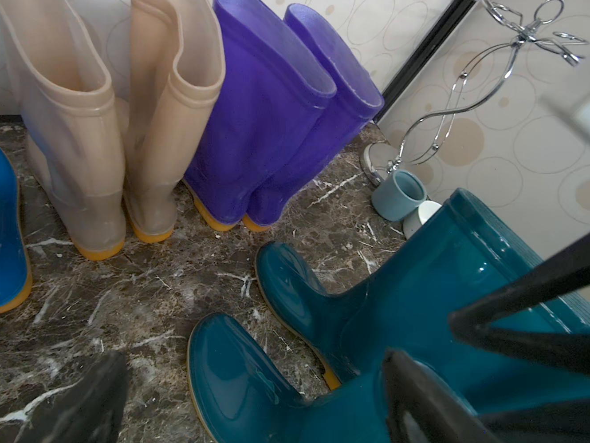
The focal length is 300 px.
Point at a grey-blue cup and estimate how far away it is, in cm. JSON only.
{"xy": [400, 192], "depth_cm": 55.8}
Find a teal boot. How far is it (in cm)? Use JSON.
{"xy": [465, 255], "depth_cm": 24.8}
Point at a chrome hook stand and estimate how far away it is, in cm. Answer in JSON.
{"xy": [518, 42], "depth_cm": 47.2}
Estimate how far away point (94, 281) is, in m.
0.368
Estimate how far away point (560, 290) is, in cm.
12.4
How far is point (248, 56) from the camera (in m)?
0.284
